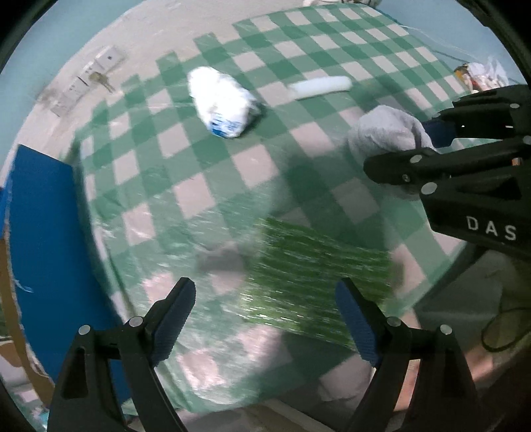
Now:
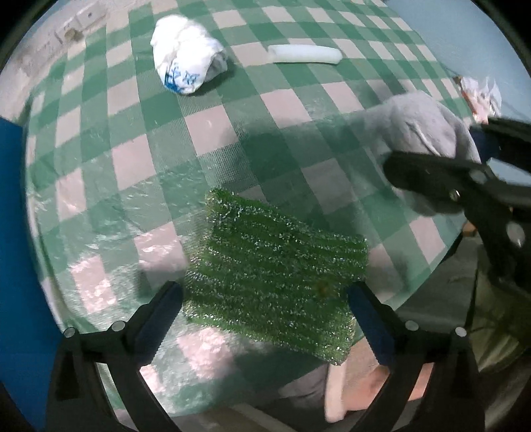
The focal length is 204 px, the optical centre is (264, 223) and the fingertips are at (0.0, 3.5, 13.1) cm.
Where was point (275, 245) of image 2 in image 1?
[313, 258]
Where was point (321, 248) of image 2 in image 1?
[348, 259]
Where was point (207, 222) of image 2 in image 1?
[261, 241]
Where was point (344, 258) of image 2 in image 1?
[368, 265]
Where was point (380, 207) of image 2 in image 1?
[400, 213]
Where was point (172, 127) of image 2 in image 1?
[223, 165]
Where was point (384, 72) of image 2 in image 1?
[391, 87]
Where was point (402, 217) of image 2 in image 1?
[420, 219]
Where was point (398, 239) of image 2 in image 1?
[418, 238]
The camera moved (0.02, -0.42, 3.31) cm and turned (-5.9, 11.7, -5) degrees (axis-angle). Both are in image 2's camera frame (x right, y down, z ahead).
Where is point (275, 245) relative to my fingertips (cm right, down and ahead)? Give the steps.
Same point in image 1: (313, 258)
Lens distortion: small
Corrected for the turn = (313, 258) rotated by (5.9, -11.7, 5) degrees = (268, 238)
Shift in x = 268 - 275 = -7 px, too small to triangulate
Depth by eye ~ 10.9 cm
Right of the camera = (x - centre x) * depth / focal length = (275 - 264) * 10.9 / 204 = 0.6 cm
Down from the camera = (y - centre y) * depth / focal length = (245 - 223) * 10.9 / 204 = 1.2 cm
From the fingertips = (right, down, depth) - fingertips = (0.6, 1.2, 10.9) - (0.0, 3.5, 13.1) = (0.6, -2.3, -2.2) cm
Would closing now pinch that exact spot? no
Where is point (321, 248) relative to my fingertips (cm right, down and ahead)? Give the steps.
Same point in image 1: (348, 259)
Lens distortion: too large to triangulate
Depth by eye ~ 11.1 cm
Right of the camera = (x - centre x) * depth / focal length = (321 - 264) * 11.1 / 204 = 3.1 cm
Down from the camera = (y - centre y) * depth / focal length = (248 - 223) * 11.1 / 204 = 1.4 cm
From the fingertips = (right, down, depth) - fingertips = (3.1, 1.4, 11.1) - (0.0, 3.5, 13.1) = (3.1, -2.1, -2.0) cm
Would closing now pinch that exact spot? no
